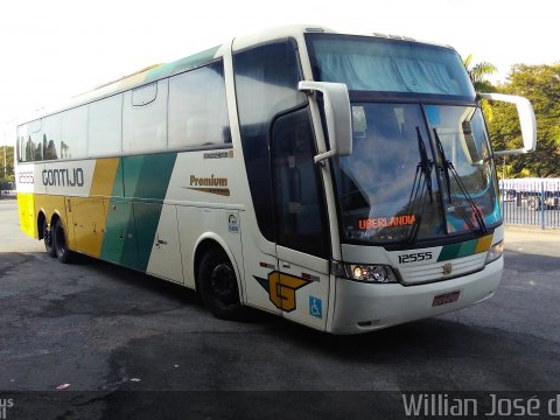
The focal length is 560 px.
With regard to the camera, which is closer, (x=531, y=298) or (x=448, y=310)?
(x=448, y=310)

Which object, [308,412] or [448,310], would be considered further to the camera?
[448,310]

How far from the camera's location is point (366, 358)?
5.42 metres

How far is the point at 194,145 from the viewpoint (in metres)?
7.02

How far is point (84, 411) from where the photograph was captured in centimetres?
434

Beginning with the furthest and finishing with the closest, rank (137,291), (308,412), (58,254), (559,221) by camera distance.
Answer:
(559,221) > (58,254) > (137,291) > (308,412)

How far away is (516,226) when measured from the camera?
60.6ft

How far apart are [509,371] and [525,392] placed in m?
0.48

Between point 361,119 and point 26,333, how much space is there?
4.50 metres

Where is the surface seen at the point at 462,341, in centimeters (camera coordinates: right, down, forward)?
(193, 139, 588)

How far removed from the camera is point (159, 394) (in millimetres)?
4613

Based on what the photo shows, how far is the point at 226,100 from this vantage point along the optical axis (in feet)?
21.1

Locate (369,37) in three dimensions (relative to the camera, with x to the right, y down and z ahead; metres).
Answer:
(0.88, -1.70, 5.54)

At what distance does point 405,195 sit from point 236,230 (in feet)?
6.83

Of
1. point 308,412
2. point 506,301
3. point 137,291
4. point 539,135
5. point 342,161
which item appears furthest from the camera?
point 539,135

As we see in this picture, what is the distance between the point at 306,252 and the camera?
531 centimetres

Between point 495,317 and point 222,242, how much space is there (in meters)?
3.43

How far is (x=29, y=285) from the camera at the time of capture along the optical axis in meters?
9.51

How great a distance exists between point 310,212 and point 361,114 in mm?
1003

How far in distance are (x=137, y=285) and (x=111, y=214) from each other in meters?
1.25

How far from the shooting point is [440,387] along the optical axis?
4623 mm

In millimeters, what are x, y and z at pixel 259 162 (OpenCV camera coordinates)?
(-210, -491, 5864)

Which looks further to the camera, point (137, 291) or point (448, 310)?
point (137, 291)
